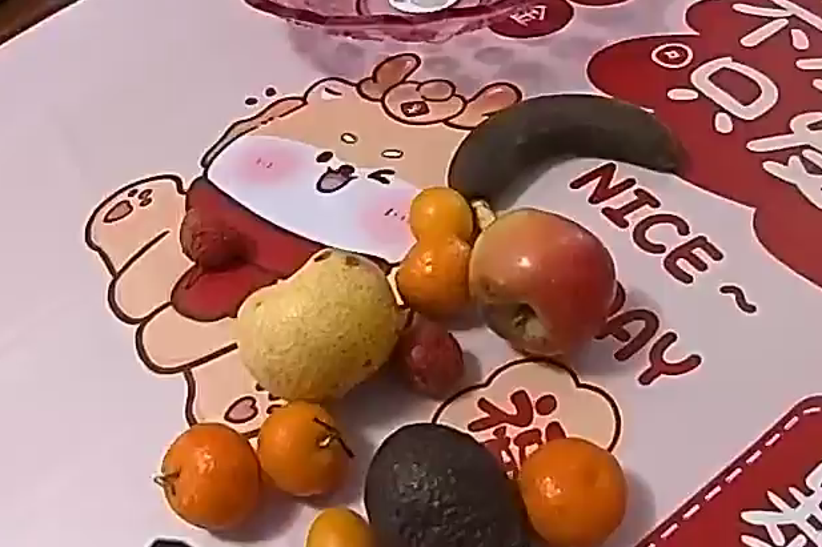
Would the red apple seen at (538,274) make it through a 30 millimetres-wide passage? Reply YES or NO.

NO

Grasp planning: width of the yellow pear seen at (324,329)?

roughly 70 millimetres

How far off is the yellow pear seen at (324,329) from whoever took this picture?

Roughly 322 millimetres from the viewpoint.

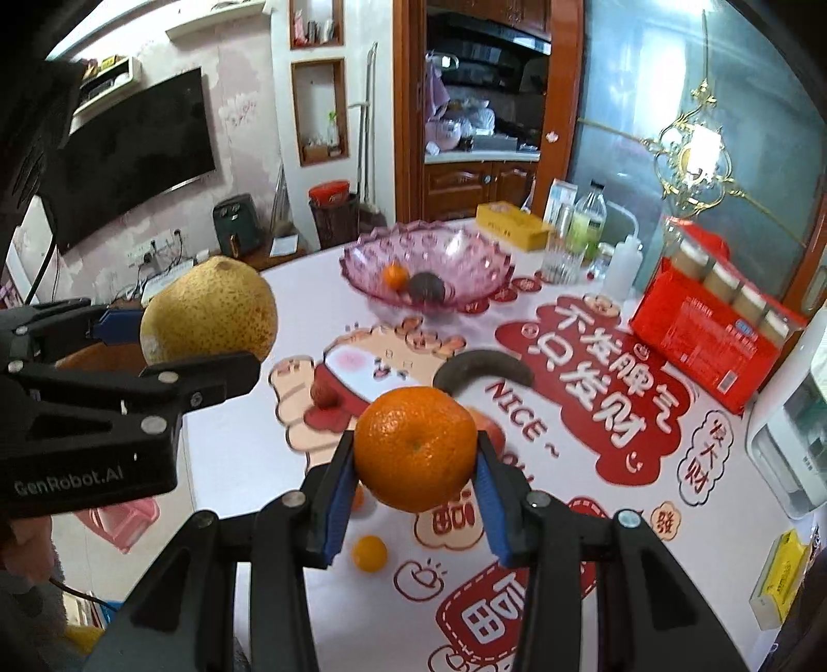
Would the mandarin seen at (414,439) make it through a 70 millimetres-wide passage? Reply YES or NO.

YES

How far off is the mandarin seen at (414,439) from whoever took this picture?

Roughly 95 millimetres from the viewpoint.

